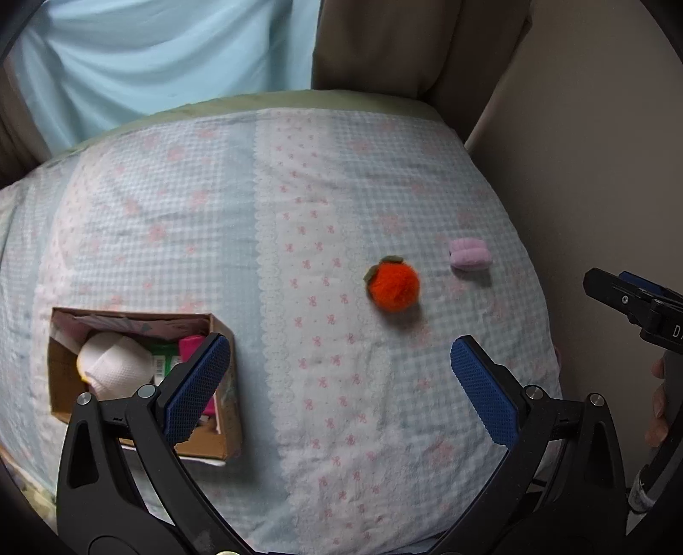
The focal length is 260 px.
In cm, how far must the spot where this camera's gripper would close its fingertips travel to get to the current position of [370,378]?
29.4

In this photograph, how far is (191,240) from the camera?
45.2 centimetres

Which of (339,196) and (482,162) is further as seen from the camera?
(482,162)

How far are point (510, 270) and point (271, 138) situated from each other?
645mm

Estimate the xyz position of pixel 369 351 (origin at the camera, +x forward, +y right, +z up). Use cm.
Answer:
(40.4, 4.5, -13.7)

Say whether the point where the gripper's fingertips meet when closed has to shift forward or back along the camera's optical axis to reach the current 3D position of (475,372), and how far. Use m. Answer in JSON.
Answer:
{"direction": "back", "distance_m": 0.045}

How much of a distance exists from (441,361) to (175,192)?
644 millimetres

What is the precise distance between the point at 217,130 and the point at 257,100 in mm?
158

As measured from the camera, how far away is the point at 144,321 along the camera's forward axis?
0.283 m

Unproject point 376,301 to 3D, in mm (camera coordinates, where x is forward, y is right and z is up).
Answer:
(412, 55, -56)

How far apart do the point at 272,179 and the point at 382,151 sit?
0.910ft

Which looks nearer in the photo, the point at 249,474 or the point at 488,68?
the point at 249,474

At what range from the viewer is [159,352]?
33.0 cm

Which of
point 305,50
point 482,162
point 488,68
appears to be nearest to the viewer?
point 488,68

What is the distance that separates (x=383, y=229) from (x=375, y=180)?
132 millimetres

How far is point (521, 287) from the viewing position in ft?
1.557

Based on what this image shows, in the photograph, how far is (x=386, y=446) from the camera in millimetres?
334

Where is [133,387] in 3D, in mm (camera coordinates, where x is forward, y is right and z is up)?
(276, -319, -187)

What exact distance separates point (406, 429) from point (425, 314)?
20.0 cm

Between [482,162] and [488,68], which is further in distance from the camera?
[482,162]

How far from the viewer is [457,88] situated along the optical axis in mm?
592

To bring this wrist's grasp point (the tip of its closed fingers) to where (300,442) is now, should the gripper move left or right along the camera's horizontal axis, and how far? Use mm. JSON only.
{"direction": "left", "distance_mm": 62}

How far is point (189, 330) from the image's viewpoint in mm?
315

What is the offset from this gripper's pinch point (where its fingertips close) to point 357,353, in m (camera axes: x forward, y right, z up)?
(0.270, 0.025, -0.104)

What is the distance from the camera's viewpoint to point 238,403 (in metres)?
0.340

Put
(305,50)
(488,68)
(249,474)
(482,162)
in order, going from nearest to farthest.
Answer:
(249,474) < (488,68) < (305,50) < (482,162)

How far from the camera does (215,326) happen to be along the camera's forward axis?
308 millimetres
